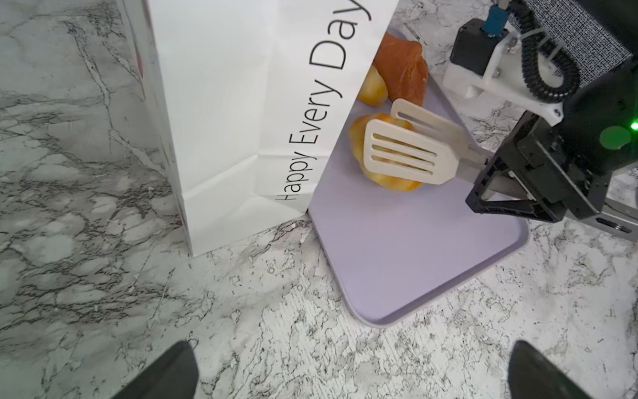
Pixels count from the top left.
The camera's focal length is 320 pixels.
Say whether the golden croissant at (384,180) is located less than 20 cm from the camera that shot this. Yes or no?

no

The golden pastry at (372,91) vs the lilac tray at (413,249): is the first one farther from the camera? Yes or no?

yes

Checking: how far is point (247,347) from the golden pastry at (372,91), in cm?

approx. 30.6 cm

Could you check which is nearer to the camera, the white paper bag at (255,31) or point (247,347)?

the white paper bag at (255,31)

